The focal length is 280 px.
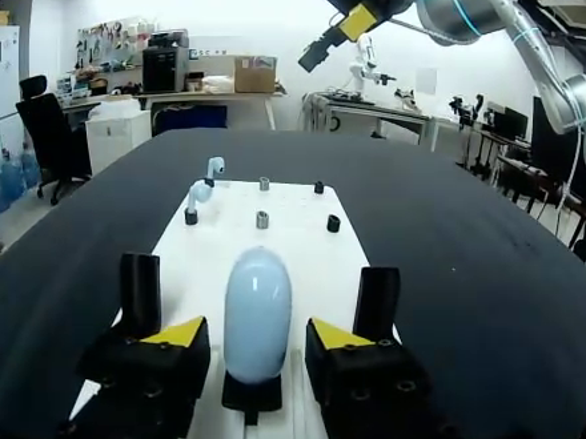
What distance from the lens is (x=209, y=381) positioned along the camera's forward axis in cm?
10.9

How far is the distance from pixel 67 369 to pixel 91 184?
0.287m

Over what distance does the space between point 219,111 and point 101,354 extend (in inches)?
110.58

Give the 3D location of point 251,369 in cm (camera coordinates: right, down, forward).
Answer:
(-1.3, 5.2, 8.6)

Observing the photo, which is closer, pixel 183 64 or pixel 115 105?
pixel 115 105

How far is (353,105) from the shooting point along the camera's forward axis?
2.097m

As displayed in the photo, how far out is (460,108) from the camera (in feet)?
8.208

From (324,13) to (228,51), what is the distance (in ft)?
3.722

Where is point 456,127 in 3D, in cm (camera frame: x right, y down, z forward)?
(180.5, -98.1, 257.7)

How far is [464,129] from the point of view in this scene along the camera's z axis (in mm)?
2586

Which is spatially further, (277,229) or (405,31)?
(405,31)

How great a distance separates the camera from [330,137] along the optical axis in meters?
0.626

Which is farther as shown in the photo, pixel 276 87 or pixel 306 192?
pixel 276 87

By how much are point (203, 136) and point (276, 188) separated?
1.091 ft

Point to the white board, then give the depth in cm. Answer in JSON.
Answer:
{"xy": [289, 213], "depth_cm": 25.9}

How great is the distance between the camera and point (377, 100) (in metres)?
2.543

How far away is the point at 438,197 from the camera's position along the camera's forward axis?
0.365m

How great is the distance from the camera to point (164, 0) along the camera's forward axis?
2.163 metres
